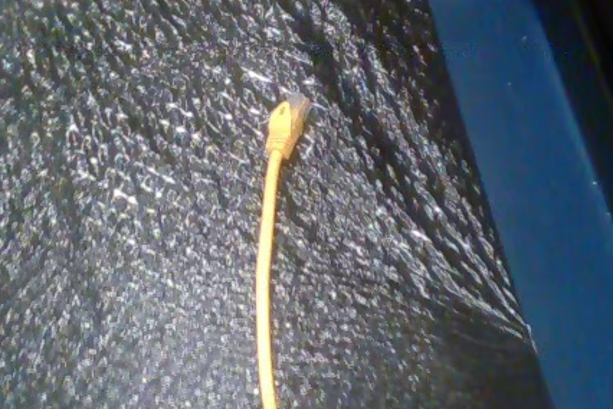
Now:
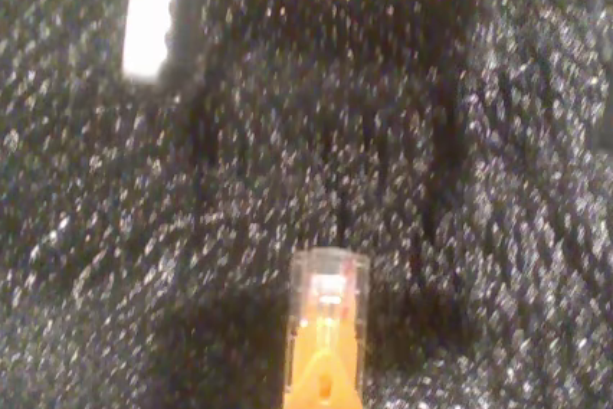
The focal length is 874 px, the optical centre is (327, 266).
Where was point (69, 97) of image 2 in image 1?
out of view
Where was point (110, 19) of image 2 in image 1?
out of view
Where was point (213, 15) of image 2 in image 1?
out of view
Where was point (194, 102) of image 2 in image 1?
out of view
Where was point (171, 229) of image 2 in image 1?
out of view
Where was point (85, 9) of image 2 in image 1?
out of view
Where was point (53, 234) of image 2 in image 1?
out of view
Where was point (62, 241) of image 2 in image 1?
out of view
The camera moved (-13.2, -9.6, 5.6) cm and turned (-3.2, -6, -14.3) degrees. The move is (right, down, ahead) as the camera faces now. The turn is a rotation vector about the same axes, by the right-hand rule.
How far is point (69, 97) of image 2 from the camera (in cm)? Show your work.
In image 1: out of view, so can't triangulate
Estimated depth ≈ 39.7 cm
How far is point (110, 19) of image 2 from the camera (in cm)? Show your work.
In image 1: out of view, so can't triangulate
Estimated depth ≈ 40.7 cm
